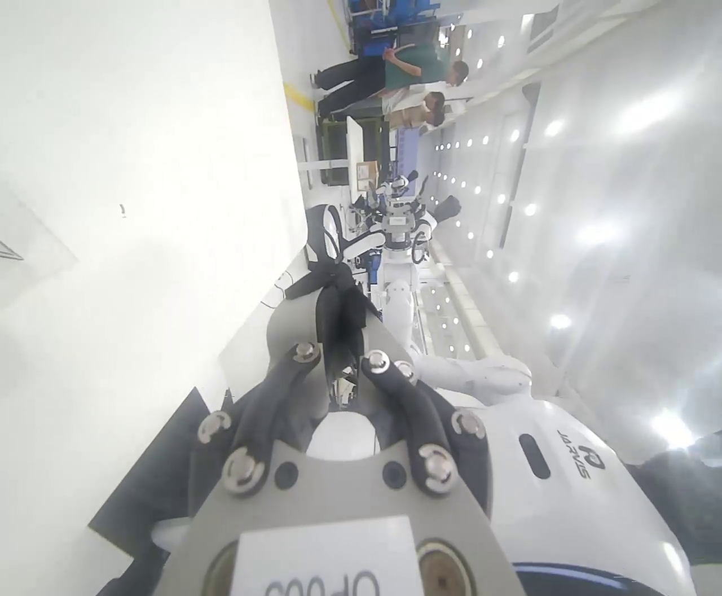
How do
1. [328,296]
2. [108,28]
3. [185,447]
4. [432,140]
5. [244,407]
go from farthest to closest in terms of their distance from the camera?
[432,140] → [185,447] → [108,28] → [328,296] → [244,407]

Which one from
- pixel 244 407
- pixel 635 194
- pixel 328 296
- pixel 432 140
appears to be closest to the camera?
pixel 244 407

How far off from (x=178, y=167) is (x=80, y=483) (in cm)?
31.9

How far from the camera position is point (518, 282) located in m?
5.39

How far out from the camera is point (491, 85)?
5.40m

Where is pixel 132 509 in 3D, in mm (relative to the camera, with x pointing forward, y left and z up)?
(549, 469, -467)

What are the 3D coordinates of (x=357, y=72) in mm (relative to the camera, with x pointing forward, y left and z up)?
(2704, -114, 2402)

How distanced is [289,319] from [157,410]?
0.26 meters

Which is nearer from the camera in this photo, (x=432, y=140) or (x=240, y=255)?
(x=240, y=255)

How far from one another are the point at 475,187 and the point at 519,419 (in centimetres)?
730.6

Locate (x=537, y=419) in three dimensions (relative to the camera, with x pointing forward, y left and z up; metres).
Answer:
(0.452, -0.342, -0.222)

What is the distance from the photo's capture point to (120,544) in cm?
52.0

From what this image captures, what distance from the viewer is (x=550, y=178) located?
15.238 feet

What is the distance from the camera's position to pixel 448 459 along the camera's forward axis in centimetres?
6.1

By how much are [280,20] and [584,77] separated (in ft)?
16.45

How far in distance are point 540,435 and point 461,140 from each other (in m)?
7.55

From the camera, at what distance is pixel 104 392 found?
0.720ft

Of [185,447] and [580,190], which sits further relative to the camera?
[580,190]

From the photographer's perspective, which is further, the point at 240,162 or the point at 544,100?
the point at 544,100

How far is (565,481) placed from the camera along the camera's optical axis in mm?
370

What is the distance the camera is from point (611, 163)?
12.060 ft

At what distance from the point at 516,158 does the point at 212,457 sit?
7.41 m

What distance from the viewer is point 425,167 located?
21.454ft
